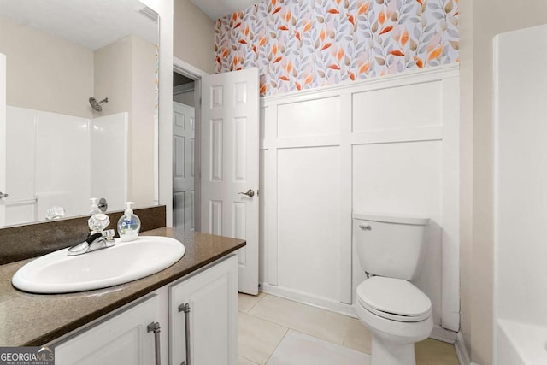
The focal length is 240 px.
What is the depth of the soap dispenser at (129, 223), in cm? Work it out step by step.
Opposite edges: (129, 201), (128, 241)
Physical span ≈ 17.3 cm
Span in pixels = √((129 - 128)² + (241 - 201)²) = 40 px
Distance from the camera = focal length · physical span / span in pixels = 240 · 17.3 / 40 = 103.8 cm
